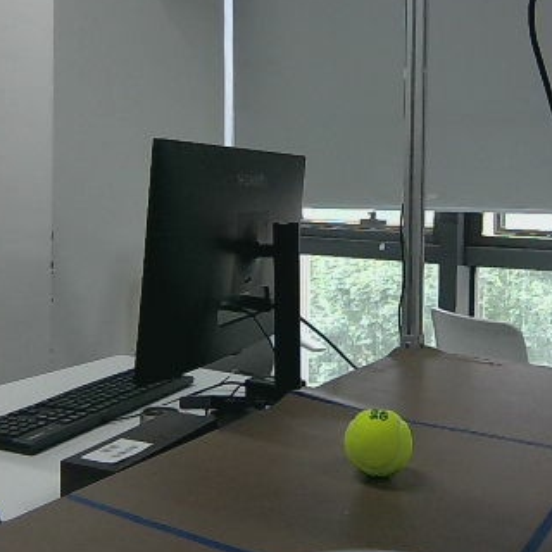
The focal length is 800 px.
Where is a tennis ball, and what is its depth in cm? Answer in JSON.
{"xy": [380, 435], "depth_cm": 78.9}
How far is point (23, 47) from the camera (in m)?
2.323
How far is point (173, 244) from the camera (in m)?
1.044
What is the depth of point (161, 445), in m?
0.989
